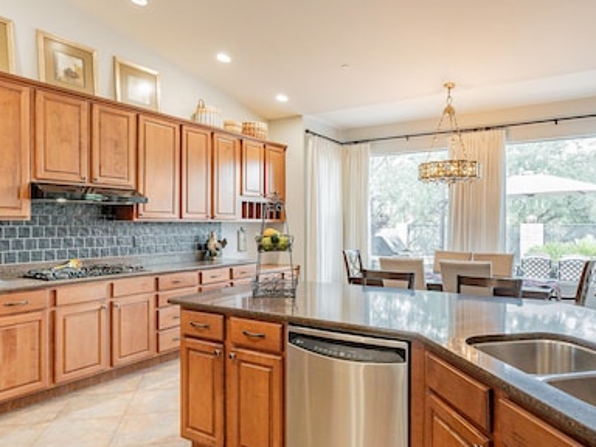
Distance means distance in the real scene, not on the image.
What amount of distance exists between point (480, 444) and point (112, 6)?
4425 mm

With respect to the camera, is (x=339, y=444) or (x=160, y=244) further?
(x=160, y=244)

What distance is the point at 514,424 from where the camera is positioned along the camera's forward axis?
1.19m

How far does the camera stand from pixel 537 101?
5.17 meters

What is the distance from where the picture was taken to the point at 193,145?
474 cm

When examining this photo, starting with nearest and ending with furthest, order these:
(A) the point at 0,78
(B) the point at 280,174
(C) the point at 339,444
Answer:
1. (C) the point at 339,444
2. (A) the point at 0,78
3. (B) the point at 280,174

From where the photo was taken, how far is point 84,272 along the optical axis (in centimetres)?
382

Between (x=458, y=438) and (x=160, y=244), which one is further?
(x=160, y=244)

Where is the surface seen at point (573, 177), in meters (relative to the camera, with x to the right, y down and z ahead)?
(3.42, -0.57, 5.10)

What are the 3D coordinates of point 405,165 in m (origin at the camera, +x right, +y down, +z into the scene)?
(1.67, -0.90, 6.45)

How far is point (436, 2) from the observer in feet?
10.7

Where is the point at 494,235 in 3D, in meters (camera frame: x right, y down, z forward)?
(2.55, 0.15, 5.38)

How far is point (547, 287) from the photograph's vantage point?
3944 mm

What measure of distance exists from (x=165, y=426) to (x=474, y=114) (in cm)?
516

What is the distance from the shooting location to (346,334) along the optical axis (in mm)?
1857

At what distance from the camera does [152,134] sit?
4.34 meters

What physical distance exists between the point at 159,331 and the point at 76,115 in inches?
81.0

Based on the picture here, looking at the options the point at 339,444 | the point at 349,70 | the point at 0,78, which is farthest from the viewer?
the point at 349,70

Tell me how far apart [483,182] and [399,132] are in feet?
4.93

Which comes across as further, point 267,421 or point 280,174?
point 280,174

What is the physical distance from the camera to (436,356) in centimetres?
163

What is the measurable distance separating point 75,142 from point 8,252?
1.06 meters

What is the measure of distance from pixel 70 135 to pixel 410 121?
4486mm
